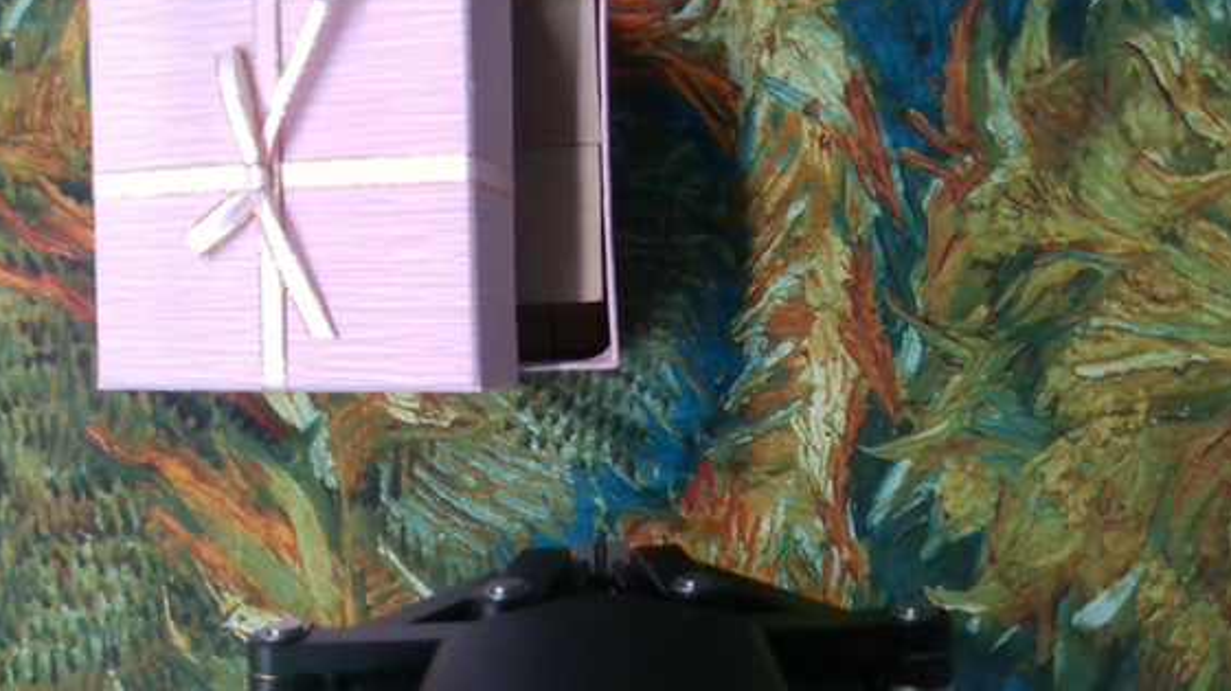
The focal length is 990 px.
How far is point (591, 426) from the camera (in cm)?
42.7
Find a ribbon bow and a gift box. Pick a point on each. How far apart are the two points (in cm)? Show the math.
Ribbon bow: pixel (249, 205), depth ≈ 34.4 cm
Gift box: pixel (352, 91), depth ≈ 33.3 cm
Offset across the image ≈ 5.4 cm
Depth offset = 34.4 − 33.3 = 1.1 cm
Total distance = √(offset across the image² + depth offset²) = √(5.4² + 1.1²) = 5.5 cm
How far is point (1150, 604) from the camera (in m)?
0.430
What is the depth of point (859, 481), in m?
0.428
